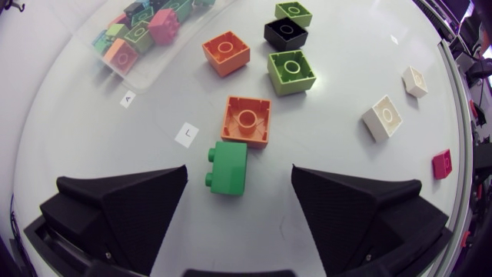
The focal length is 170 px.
Estimate the small dark-green duplo brick located at column 229, row 169's real width, not how big it looks in the image.
=> 0.8 inches
dist the lime-green brick located at column 291, row 71 to the black brick located at column 285, row 32?
=> 1.7 inches
Length of the small dark-green duplo brick located at column 229, row 169?
=> 1.2 inches
What distance is the orange square brick located at column 247, row 121 from the camera at?
=> 5.0 inches
How far is the black brick located at column 285, row 32 from me, looking through this camera?
=> 5.7 inches
